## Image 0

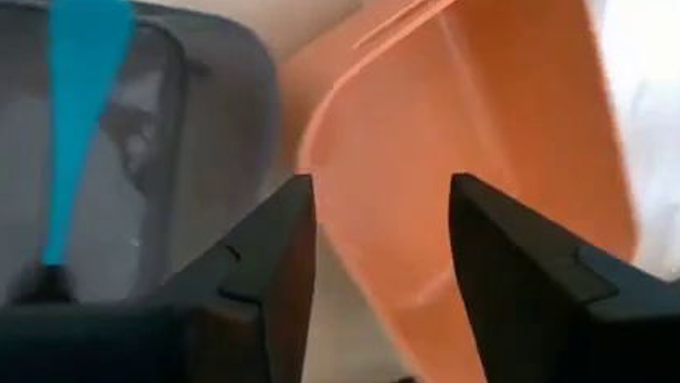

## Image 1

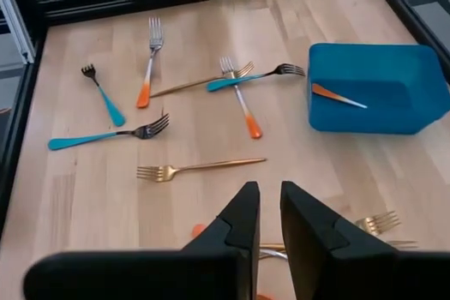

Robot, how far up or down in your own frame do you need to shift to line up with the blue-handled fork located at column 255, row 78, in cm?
0.7 centimetres up
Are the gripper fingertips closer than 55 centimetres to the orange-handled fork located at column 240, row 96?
yes
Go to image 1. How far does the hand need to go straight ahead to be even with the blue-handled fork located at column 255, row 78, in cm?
~40.9 centimetres
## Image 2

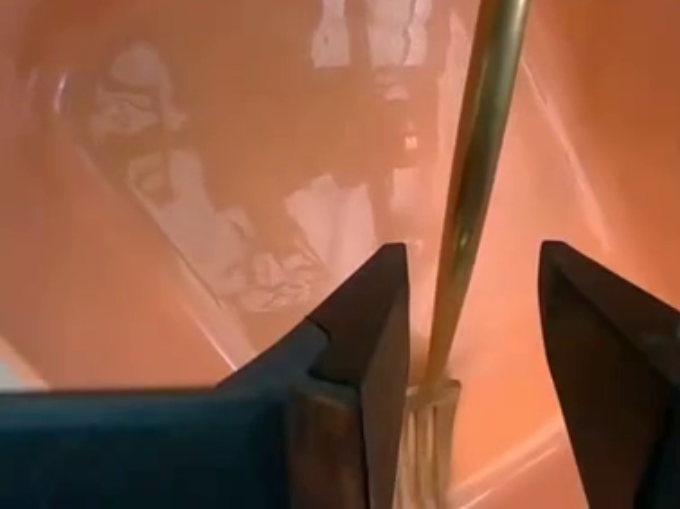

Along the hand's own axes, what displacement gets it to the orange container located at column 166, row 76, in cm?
7.2 centimetres to the left, then 3.0 centimetres up, then 4.9 centimetres forward
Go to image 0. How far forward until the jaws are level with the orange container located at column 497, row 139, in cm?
~19.8 centimetres
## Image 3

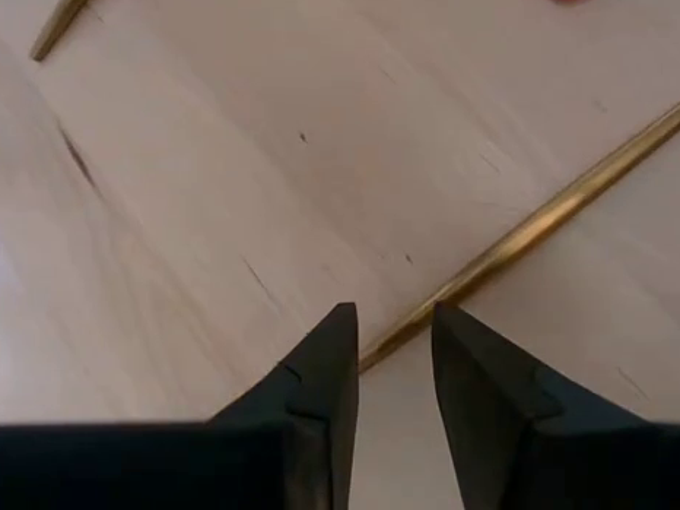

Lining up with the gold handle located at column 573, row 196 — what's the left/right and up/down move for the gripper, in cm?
4.5 centimetres to the right, then 2.6 centimetres up
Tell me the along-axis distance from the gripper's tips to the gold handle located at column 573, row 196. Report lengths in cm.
~2.1 centimetres
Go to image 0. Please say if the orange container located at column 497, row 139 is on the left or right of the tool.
right
